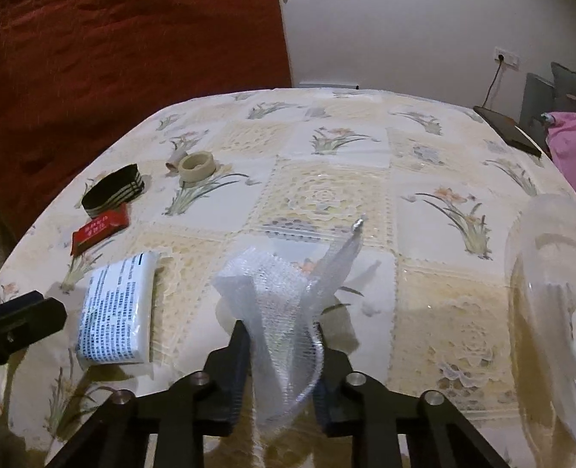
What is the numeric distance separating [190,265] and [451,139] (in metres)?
0.325

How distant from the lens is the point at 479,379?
0.094m

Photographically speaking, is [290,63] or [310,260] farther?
[290,63]

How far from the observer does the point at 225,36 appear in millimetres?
895

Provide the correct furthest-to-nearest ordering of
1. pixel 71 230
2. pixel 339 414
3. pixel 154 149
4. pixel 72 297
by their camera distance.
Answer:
1. pixel 154 149
2. pixel 71 230
3. pixel 72 297
4. pixel 339 414

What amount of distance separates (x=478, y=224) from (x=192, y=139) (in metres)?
0.341

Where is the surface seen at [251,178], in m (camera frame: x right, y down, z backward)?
(-0.032, -0.050, -0.232)

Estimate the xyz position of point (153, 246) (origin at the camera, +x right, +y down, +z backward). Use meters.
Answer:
(-0.105, 0.008, -0.186)

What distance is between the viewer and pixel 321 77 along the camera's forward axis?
154.2cm

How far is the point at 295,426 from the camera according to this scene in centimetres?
9.5

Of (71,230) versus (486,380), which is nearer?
(486,380)

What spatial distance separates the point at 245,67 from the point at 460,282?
1303 millimetres

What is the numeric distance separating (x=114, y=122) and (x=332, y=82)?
1424 mm

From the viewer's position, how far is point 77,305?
15.1 cm

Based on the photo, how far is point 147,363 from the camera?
0.391 ft

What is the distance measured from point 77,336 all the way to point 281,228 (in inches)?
6.11

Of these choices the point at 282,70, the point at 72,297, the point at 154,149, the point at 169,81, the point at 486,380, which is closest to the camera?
the point at 486,380

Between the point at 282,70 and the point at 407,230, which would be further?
the point at 282,70

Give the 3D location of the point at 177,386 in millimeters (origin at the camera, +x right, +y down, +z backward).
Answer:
(-34, 47, -67)

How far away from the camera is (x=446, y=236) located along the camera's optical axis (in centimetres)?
16.4

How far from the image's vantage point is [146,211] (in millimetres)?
221

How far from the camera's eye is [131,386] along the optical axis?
0.110 m

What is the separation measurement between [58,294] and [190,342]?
0.491 ft
